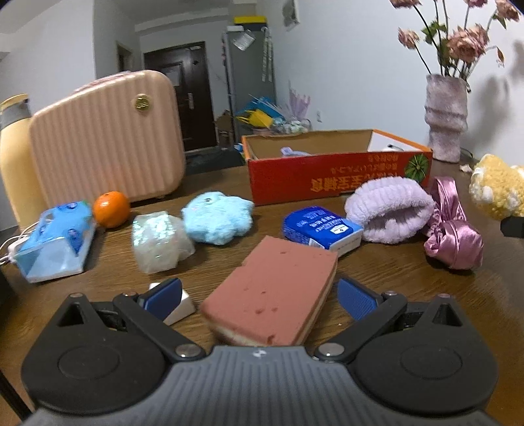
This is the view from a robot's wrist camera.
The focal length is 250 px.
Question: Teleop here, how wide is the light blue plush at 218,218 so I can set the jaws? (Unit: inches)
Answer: That'd be about 3.4 in.

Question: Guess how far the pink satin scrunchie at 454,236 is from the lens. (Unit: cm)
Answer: 17.4 cm from the camera.

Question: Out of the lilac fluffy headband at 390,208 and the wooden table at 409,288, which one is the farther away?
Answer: I'd go with the lilac fluffy headband.

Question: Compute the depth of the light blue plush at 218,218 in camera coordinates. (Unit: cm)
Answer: Estimated at 27.5 cm.

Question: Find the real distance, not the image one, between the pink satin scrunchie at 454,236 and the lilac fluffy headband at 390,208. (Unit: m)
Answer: Looks like 0.076 m.

